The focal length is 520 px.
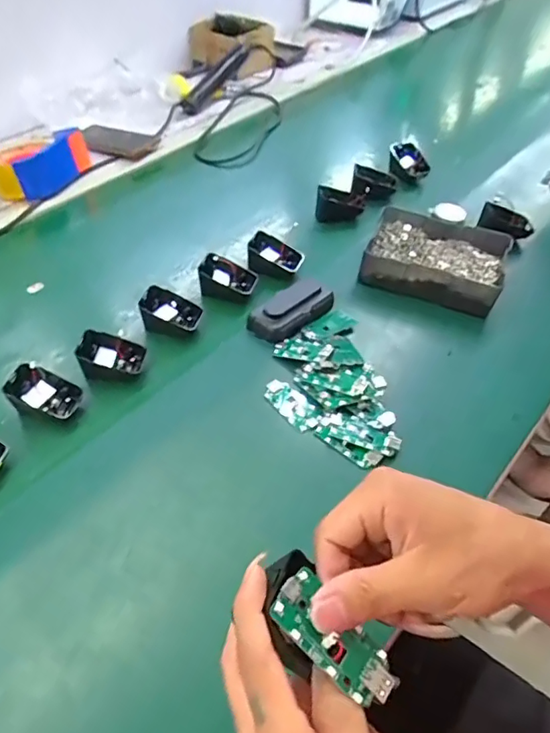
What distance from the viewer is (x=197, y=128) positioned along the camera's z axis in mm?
1028

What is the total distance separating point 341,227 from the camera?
2.524 feet

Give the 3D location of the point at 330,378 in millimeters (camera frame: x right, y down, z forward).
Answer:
(54, 13, 529)

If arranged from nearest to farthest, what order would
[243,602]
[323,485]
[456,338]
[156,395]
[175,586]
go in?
[243,602] < [175,586] < [323,485] < [156,395] < [456,338]

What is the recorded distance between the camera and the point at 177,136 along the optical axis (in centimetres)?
102.3

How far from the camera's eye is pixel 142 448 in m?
0.485

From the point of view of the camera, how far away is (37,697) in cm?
33.6

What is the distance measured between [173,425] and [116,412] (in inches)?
2.52

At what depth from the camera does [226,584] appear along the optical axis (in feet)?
1.363

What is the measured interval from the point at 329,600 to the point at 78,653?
0.220m

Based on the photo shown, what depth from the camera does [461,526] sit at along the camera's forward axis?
0.256 m

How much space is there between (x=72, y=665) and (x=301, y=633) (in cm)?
20.8

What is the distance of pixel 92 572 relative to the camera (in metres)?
0.388

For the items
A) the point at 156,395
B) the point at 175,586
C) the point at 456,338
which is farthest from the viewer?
the point at 456,338

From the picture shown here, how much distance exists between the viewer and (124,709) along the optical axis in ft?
1.128

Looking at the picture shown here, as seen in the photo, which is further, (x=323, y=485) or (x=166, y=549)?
(x=323, y=485)

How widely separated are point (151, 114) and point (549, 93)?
100.0cm

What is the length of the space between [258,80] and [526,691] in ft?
3.931

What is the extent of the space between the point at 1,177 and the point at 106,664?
0.698 m

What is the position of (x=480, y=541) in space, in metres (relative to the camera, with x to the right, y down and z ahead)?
(0.095, 0.082, 0.252)

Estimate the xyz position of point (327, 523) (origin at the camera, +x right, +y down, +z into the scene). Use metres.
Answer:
(0.026, 0.081, 0.270)

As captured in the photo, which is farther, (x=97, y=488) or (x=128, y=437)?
(x=128, y=437)

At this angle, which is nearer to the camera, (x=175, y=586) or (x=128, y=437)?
(x=175, y=586)
